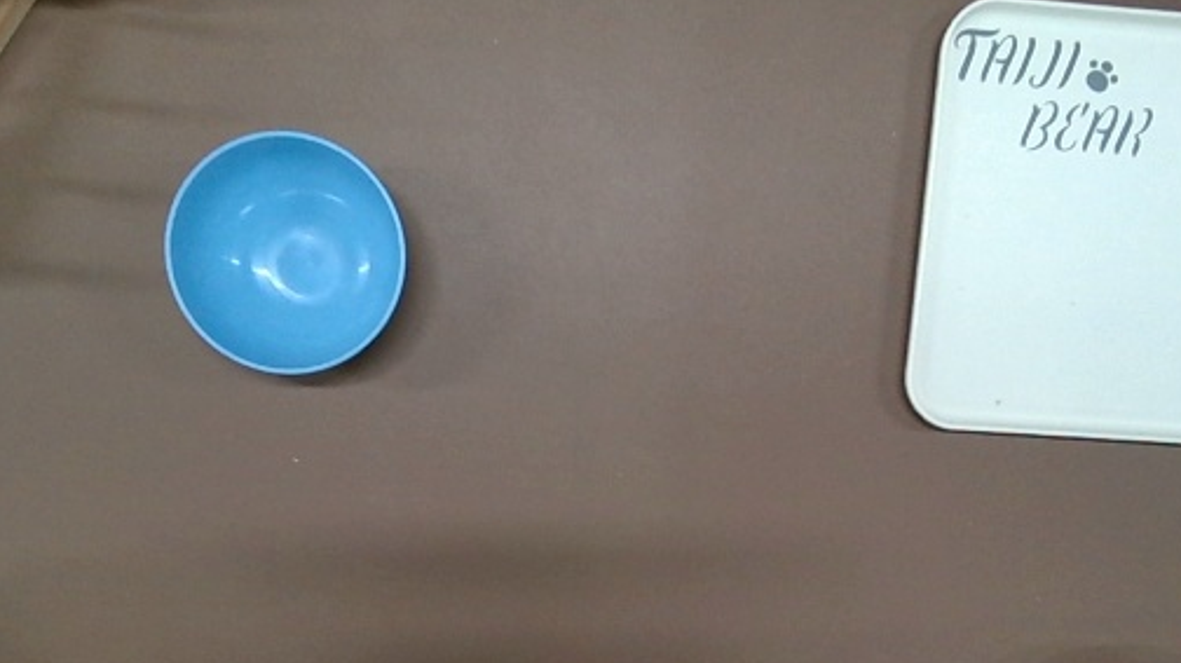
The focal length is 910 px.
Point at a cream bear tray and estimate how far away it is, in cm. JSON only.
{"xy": [1121, 284], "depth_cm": 57.9}
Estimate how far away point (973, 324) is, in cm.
58.0
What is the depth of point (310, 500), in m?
0.581
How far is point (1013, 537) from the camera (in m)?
0.601
